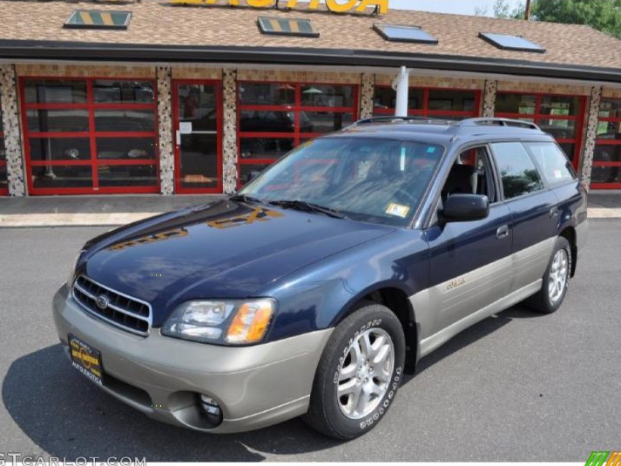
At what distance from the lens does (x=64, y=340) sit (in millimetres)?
3278

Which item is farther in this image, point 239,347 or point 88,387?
point 88,387

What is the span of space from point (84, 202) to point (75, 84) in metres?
2.68

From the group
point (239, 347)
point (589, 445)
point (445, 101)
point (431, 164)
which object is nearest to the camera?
point (239, 347)

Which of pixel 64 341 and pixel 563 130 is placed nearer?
pixel 64 341

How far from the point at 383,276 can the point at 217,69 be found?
10.3m

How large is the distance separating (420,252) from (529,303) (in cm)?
237

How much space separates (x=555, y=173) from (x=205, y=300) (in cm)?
398

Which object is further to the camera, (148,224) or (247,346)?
(148,224)

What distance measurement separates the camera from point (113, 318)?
296 centimetres

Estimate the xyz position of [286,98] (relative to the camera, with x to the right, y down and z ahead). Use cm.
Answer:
(-55, -315, 1300)

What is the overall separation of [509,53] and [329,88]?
469 cm

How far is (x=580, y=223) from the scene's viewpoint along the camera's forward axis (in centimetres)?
565

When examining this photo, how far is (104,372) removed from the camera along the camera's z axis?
9.60 feet

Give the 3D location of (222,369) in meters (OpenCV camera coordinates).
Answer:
(-0.41, 0.64, 2.59)

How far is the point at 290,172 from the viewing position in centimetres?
442

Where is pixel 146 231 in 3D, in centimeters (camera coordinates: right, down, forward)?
(-108, -1, 367)

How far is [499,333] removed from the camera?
15.9 feet

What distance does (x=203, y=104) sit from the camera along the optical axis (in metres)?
12.7

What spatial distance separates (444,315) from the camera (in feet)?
12.1

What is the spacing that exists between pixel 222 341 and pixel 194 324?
0.17 m

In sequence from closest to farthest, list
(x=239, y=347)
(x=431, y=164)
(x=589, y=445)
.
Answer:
(x=239, y=347), (x=589, y=445), (x=431, y=164)

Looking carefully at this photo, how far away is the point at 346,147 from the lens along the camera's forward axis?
434 cm
